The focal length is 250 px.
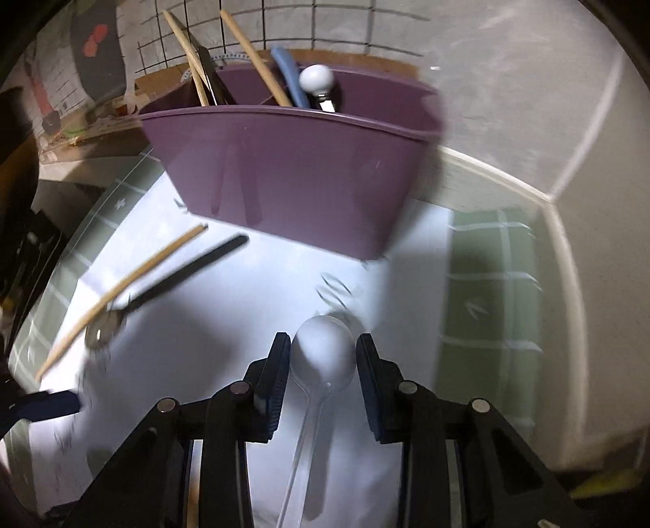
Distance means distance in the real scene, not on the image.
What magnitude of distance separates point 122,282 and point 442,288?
9.60 inches

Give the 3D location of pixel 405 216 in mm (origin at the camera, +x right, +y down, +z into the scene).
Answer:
(66, -47, 192)

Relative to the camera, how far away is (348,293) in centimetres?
15.8

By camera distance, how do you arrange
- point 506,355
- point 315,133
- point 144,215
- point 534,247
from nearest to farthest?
point 315,133 < point 506,355 < point 534,247 < point 144,215

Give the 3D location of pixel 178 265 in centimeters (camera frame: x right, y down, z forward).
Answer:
(-10.8, -0.7, 16.3)

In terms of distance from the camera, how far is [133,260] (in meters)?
0.164

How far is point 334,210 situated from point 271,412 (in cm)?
10.6

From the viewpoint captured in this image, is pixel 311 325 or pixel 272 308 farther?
pixel 272 308

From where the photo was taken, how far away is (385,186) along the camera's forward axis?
4.33 inches

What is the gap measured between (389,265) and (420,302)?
0.034 m

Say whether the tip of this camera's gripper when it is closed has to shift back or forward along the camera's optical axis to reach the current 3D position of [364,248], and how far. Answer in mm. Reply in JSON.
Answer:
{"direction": "forward", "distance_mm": 29}

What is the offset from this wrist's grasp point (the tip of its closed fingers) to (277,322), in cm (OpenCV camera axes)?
(-2.9, -0.8, 1.7)

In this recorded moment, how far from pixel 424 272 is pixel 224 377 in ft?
0.486

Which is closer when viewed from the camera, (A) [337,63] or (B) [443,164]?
(A) [337,63]

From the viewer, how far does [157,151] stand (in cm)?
12.9

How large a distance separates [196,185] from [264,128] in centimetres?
8.4

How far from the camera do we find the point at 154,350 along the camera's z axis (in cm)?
13.0

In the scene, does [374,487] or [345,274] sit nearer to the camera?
[374,487]

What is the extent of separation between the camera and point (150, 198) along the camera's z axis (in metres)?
0.199

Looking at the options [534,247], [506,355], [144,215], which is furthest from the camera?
[144,215]

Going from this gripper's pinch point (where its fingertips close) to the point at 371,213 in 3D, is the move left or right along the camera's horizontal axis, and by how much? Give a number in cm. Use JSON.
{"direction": "right", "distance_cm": 2.4}

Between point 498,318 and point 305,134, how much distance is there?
15.5cm

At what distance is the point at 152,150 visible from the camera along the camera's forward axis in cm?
22.4

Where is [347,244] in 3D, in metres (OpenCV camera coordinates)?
(0.015, -0.020, 0.160)

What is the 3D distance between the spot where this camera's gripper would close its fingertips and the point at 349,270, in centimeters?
5.7

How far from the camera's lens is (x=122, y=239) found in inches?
6.82

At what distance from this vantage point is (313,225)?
0.153m
